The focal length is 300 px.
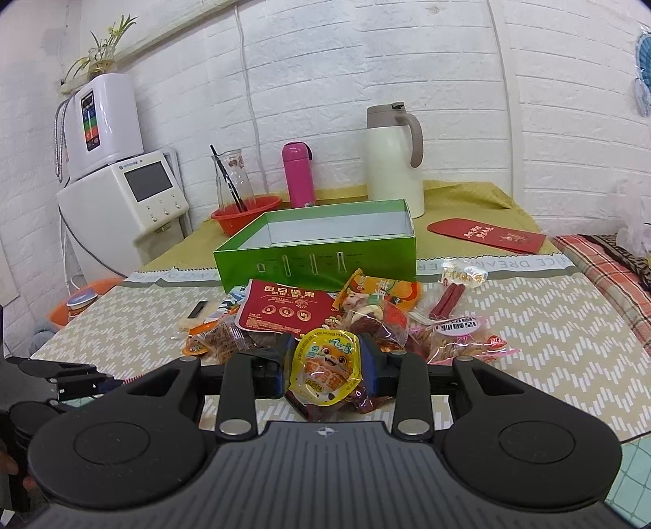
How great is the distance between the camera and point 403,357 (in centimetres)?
9.1

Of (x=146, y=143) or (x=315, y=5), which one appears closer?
(x=315, y=5)

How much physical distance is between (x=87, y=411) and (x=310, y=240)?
1.852 feet

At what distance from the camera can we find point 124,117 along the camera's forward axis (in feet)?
2.20

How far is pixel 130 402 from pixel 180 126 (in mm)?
967

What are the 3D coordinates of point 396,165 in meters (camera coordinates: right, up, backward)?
(0.148, 0.210, -0.612)

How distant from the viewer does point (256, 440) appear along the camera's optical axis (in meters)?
0.05

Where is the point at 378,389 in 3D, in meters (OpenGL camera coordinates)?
(0.016, -0.040, -0.090)

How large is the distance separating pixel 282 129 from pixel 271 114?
0.05m

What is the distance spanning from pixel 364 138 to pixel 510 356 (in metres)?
0.56

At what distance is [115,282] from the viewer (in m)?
0.77

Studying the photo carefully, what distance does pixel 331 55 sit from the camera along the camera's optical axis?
63.4 cm

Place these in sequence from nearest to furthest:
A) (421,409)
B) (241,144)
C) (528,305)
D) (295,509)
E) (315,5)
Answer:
(295,509), (421,409), (528,305), (315,5), (241,144)

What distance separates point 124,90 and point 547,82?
1.19 m

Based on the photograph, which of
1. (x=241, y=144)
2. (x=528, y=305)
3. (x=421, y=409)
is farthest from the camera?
(x=241, y=144)

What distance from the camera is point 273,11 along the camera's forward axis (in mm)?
598

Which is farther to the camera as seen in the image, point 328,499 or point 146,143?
point 146,143

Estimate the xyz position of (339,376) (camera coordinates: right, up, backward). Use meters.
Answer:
(0.005, -0.048, -0.123)

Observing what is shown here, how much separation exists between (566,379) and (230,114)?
912 millimetres

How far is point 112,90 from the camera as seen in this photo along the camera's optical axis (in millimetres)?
600

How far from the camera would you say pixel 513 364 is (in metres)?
0.23

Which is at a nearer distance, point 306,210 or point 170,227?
point 306,210

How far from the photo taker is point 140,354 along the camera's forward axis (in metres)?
0.32
